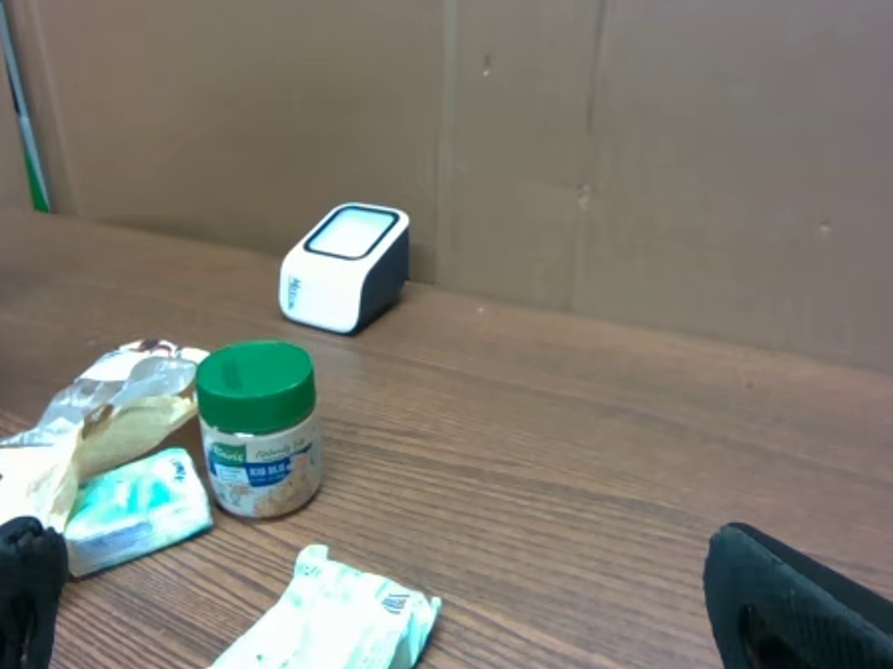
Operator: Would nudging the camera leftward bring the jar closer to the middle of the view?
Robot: yes
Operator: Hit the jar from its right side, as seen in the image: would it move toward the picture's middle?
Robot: no
